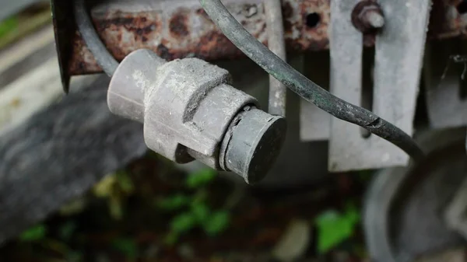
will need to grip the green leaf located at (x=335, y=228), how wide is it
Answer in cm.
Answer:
3.9
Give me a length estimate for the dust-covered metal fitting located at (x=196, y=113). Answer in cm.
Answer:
10.1
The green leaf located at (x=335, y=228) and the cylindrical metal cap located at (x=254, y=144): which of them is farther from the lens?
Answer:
green leaf
